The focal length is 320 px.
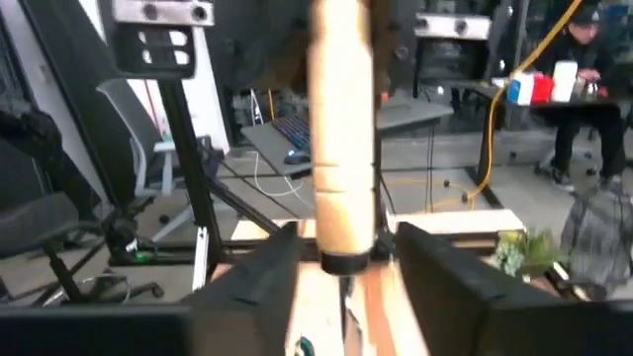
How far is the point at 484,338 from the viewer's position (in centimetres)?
6.0

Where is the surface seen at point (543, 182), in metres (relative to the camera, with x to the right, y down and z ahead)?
(1.892, 0.032, 2.724)

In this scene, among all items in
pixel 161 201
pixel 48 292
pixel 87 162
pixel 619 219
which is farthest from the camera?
pixel 161 201

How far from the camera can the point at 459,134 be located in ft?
12.57

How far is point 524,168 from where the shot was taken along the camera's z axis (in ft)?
9.77

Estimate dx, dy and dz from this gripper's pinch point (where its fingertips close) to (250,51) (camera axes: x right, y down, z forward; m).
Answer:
(-0.040, -0.070, 0.022)

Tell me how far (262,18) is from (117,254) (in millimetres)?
866

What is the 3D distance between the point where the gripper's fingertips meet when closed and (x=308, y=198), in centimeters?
262.1

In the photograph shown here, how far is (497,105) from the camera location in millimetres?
2299

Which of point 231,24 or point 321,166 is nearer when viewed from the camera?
point 321,166

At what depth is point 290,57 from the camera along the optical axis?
0.311 feet

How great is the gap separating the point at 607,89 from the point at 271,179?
2.69m

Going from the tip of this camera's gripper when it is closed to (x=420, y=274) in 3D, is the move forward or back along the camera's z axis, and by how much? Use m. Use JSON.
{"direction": "back", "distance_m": 0.023}

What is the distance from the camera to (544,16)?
2707 mm

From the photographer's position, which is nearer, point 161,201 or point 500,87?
point 500,87

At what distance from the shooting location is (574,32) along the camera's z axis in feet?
7.46

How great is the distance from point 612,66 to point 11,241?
341.3 centimetres

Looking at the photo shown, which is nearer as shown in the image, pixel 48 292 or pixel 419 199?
pixel 48 292

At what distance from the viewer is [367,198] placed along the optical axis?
0.298 feet

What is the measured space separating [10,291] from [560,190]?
4002 mm

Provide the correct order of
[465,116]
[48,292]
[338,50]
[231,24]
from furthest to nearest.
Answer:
[465,116] > [48,292] > [231,24] > [338,50]

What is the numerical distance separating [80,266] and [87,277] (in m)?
0.17

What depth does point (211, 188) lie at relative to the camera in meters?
0.69

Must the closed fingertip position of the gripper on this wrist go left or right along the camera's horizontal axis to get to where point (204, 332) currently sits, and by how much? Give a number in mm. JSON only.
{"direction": "left", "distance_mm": 25}

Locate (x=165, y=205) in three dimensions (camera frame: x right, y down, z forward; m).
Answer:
(-1.415, 0.238, 2.877)

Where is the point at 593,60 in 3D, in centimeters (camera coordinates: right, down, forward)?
(197.3, -85.9, 231.0)

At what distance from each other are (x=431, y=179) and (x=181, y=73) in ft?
9.77
